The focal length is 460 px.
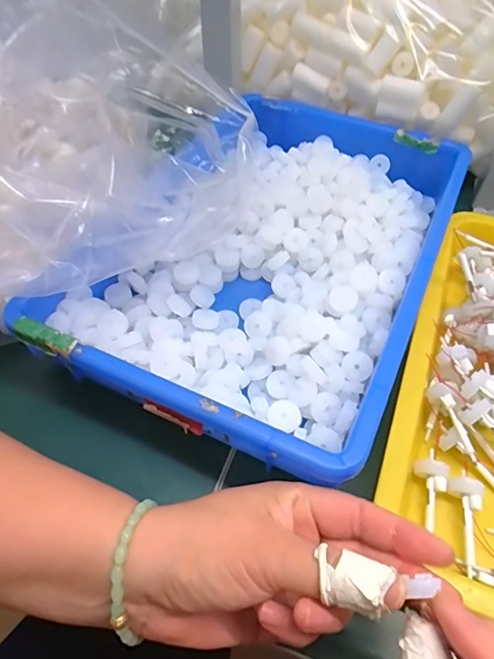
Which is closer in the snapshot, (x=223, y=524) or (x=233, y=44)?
(x=223, y=524)

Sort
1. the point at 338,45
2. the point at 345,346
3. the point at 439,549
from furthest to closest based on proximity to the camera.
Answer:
the point at 338,45 > the point at 345,346 > the point at 439,549

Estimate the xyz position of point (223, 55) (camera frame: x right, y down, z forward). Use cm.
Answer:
(-2.3, -27.4, 45.4)

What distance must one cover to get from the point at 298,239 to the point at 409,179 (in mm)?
165

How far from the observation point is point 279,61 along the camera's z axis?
480mm

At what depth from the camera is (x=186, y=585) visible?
0.20 m

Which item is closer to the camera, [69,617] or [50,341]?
[69,617]

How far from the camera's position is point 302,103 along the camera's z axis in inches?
19.15

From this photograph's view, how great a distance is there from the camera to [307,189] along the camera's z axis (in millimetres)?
415

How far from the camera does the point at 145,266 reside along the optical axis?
39.1cm

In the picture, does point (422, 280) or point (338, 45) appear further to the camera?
point (338, 45)

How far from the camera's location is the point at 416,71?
42.9cm

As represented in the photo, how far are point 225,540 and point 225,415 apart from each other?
0.223 ft

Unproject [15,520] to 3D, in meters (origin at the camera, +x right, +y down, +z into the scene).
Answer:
(-0.108, 0.089, 0.218)

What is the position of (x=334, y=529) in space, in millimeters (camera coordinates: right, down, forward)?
(43, 98, 226)

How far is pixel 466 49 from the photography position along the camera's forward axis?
424 millimetres

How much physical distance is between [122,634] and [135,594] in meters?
0.02

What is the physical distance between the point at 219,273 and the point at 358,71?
251 millimetres

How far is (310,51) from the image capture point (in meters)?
0.45

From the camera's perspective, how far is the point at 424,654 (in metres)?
0.17

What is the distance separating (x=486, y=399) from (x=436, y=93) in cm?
32.2

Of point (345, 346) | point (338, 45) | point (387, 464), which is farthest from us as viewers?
point (338, 45)

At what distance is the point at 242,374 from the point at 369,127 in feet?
0.99
